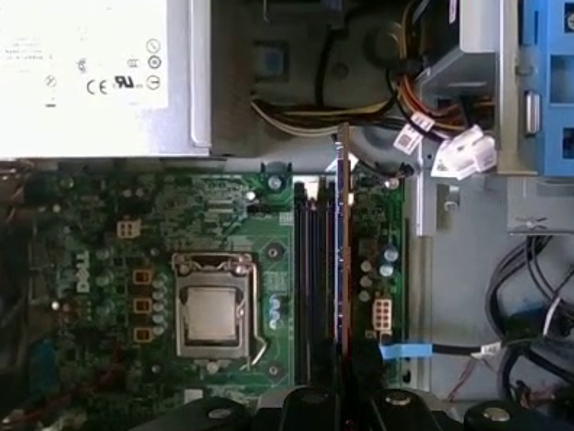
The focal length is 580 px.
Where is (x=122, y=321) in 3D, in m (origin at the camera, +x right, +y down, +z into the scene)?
(-0.105, 0.067, 0.372)

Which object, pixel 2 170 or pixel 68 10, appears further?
pixel 2 170

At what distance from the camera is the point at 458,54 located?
21.0 cm

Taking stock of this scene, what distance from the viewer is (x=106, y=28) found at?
0.695ft

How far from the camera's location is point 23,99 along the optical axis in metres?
0.22

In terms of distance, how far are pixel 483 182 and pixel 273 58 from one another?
156 mm

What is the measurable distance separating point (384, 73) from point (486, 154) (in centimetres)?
14.3

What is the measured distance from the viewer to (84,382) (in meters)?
0.38

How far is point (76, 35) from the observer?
213 millimetres

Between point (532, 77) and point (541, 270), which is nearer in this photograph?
point (532, 77)

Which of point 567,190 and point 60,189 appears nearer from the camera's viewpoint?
point 567,190

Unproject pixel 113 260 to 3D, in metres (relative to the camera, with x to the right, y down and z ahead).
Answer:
(-0.110, 0.028, 0.368)

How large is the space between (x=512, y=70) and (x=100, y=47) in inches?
5.95

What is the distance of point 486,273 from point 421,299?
0.150 feet

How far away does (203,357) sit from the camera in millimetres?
367

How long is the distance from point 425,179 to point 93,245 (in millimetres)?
214

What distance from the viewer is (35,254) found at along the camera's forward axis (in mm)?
371

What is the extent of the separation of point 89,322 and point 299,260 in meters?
0.14

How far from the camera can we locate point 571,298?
1.206 feet

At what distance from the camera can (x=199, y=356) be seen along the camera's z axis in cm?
36.6

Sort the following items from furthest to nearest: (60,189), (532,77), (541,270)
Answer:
(60,189) → (541,270) → (532,77)

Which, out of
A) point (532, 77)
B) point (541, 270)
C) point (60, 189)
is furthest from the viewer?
point (60, 189)

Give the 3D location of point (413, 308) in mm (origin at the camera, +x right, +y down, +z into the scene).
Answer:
(82, 59, 372)
